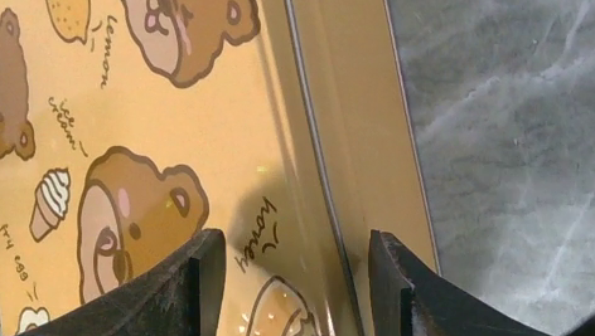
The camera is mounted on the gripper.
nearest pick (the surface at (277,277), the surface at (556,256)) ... surface at (277,277)
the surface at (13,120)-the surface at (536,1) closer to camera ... surface at (536,1)
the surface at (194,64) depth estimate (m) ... 0.15
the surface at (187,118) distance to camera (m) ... 0.16
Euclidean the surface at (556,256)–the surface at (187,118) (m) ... 0.12
